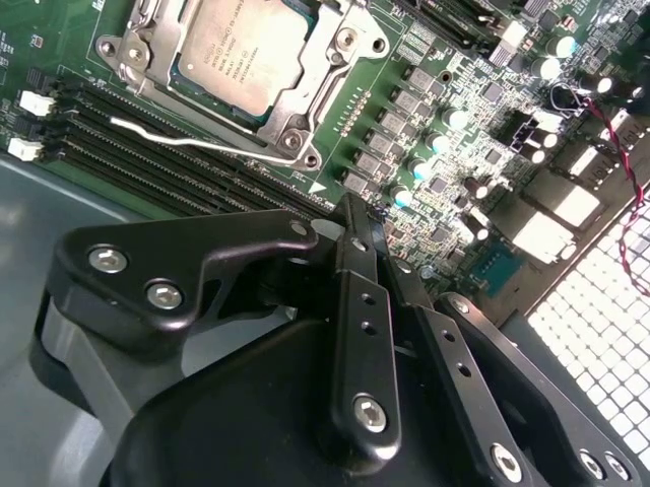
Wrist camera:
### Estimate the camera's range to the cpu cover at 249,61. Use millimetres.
Approximately 158 mm

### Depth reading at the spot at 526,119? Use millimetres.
Approximately 171 mm

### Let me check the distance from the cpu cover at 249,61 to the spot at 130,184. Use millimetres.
Approximately 79 mm

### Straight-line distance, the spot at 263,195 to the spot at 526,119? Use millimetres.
Approximately 121 mm

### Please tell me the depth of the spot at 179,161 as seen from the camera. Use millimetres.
Approximately 180 mm

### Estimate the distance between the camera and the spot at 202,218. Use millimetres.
Approximately 96 mm

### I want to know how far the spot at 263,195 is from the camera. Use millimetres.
Approximately 190 mm

